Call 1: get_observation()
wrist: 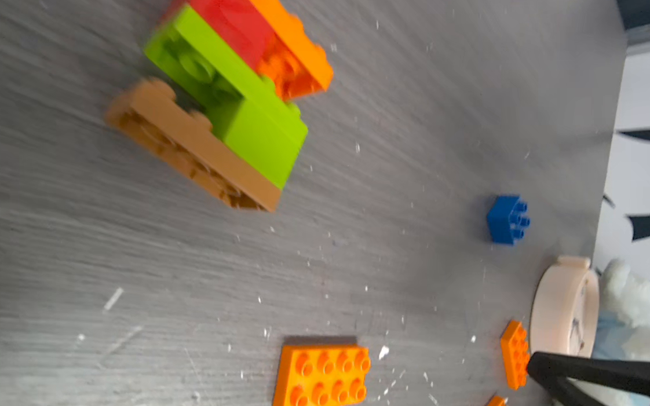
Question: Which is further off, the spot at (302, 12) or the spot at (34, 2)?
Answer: Of the pair the spot at (302, 12) and the spot at (34, 2), the one farther out is the spot at (302, 12).

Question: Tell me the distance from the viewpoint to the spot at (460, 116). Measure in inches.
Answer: From where the picture was taken, the spot at (460, 116) is about 13.0 inches away.

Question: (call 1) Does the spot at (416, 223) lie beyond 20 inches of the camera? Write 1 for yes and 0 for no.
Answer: 0

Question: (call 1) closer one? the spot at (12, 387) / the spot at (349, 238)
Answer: Comparing how far the spot at (12, 387) and the spot at (349, 238) are from the camera, the nearer is the spot at (12, 387).

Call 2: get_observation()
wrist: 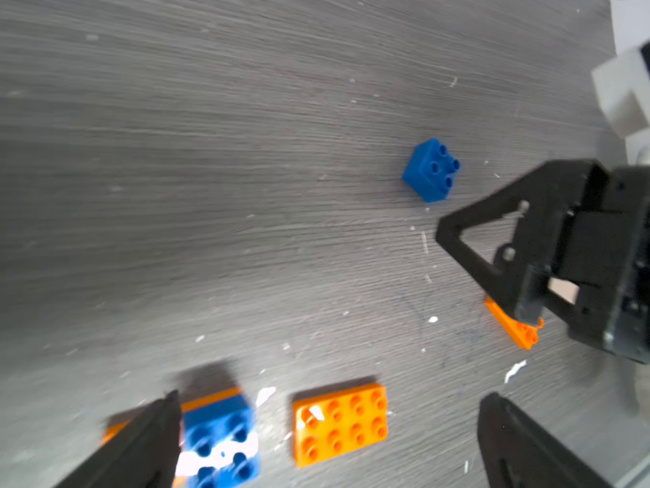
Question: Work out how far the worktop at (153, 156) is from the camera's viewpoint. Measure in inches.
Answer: The depth of the worktop at (153, 156) is 6.6 inches.

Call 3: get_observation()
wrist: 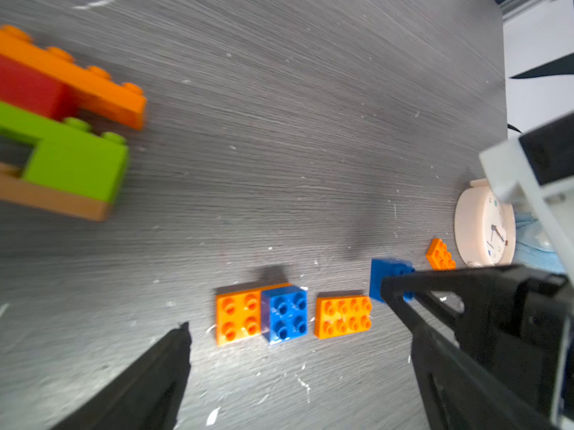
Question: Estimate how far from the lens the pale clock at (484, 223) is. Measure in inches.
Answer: The estimated depth of the pale clock at (484, 223) from the camera is 13.2 inches.

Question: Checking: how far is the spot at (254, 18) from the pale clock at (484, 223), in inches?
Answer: As the crow flies, the spot at (254, 18) to the pale clock at (484, 223) is 15.0 inches.

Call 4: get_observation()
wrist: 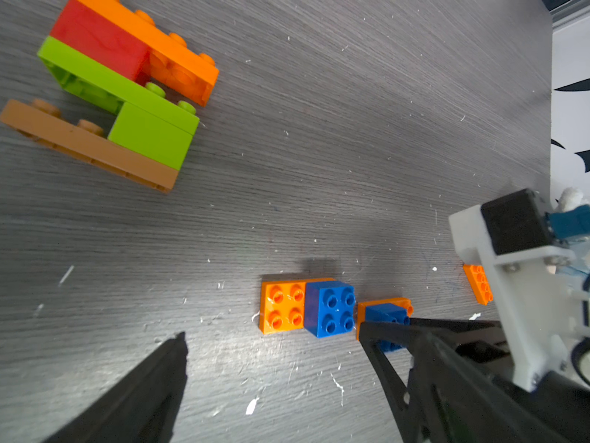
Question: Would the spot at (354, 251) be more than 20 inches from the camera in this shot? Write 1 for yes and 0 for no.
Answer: 0

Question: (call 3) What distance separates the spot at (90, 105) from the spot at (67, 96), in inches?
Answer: Between the spot at (90, 105) and the spot at (67, 96), the distance is 0.5 inches.

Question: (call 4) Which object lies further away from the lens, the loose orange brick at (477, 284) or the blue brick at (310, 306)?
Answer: Of the loose orange brick at (477, 284) and the blue brick at (310, 306), the camera is farther from the loose orange brick.

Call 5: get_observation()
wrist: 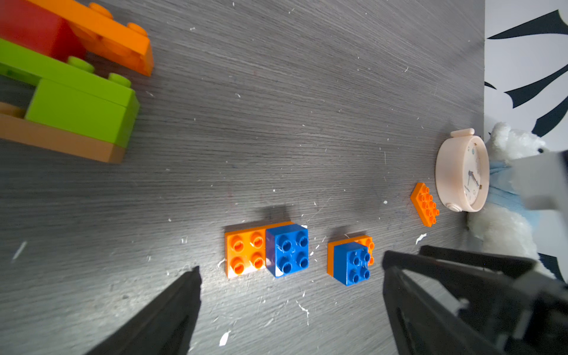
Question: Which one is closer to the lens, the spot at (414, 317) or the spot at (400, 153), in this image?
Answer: Of the spot at (414, 317) and the spot at (400, 153), nearest the camera position is the spot at (414, 317).

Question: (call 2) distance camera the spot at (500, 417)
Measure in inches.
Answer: The range from the camera to the spot at (500, 417) is 3.3 inches.

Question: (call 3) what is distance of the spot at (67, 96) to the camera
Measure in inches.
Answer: The spot at (67, 96) has a depth from the camera of 5.0 inches.

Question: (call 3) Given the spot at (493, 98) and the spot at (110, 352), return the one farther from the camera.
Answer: Comparing the spot at (110, 352) and the spot at (493, 98), the more distant object is the spot at (493, 98).

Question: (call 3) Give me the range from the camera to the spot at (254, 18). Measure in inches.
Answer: Relative to the camera, the spot at (254, 18) sits at a depth of 8.1 inches.

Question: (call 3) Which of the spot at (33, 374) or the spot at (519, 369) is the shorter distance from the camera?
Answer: Of the two, the spot at (33, 374) and the spot at (519, 369), the one nearest the camera is the spot at (519, 369).

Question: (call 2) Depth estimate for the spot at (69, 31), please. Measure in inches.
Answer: The estimated depth of the spot at (69, 31) from the camera is 6.0 inches.

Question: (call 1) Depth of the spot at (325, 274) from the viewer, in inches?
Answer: The photo places the spot at (325, 274) at a depth of 8.8 inches.

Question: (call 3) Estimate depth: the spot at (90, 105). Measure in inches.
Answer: The scene depth at the spot at (90, 105) is 5.5 inches.

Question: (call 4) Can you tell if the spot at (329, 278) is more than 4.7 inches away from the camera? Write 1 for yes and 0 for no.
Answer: 1

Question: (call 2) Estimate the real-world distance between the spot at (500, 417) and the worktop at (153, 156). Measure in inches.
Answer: Going straight from the spot at (500, 417) to the worktop at (153, 156) covers 7.1 inches.

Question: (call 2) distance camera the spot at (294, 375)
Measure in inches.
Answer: Relative to the camera, the spot at (294, 375) sits at a depth of 7.8 inches.

